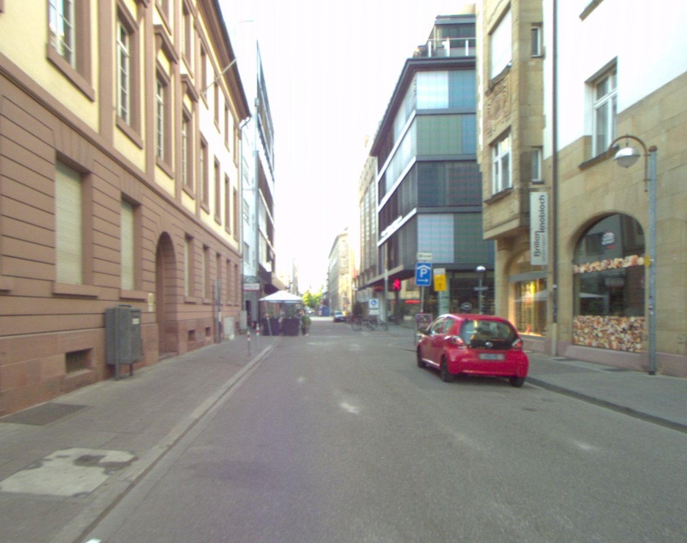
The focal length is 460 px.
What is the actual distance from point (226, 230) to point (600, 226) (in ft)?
52.4

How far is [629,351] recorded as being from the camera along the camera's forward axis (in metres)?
11.6

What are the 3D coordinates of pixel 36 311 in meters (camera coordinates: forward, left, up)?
(6.47, 4.68, -0.59)

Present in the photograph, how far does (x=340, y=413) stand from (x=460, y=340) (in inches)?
142

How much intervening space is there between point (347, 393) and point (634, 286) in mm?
10011

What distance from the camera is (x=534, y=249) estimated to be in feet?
48.1

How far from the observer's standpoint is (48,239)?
6.87 m

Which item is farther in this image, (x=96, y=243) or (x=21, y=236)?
(x=96, y=243)

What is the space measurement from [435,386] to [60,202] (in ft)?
26.6

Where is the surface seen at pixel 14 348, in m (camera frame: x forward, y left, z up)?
(5.83, 4.58, -1.05)

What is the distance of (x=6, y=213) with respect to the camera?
5.89 meters

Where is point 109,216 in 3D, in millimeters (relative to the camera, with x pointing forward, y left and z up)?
(9226, 4875, 1145)

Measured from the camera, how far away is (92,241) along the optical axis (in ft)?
27.6

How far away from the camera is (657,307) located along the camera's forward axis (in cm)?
1025

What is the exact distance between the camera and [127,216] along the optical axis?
10.7 metres

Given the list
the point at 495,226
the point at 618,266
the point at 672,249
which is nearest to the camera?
the point at 672,249

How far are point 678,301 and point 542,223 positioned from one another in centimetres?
522

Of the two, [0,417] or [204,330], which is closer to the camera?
[0,417]

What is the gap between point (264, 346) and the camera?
19.8 meters

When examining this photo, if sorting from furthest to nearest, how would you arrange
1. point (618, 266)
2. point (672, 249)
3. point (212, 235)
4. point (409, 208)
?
point (409, 208), point (212, 235), point (618, 266), point (672, 249)

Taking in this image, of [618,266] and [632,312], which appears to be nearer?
[618,266]

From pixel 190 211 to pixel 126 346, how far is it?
843 centimetres

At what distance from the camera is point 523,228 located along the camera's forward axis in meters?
15.1
